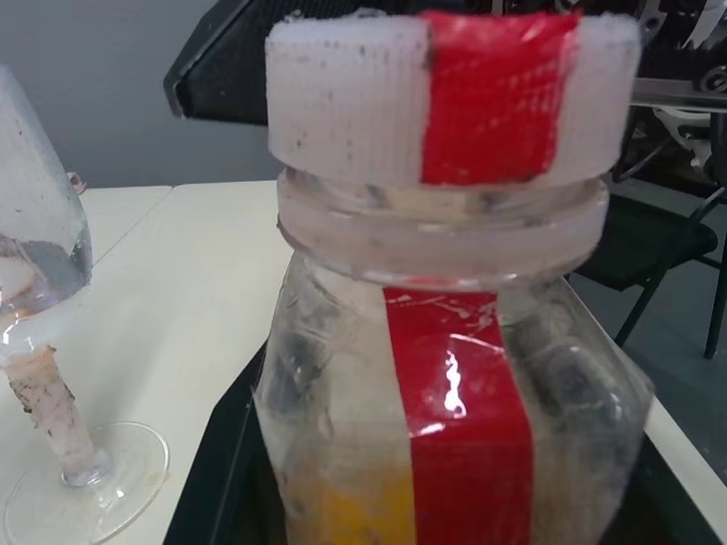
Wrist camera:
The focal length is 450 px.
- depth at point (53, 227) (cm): 16
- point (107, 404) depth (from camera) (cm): 26
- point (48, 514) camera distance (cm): 20
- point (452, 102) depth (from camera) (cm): 6
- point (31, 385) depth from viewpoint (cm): 17
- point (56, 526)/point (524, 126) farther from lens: point (56, 526)
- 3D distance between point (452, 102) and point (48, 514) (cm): 25
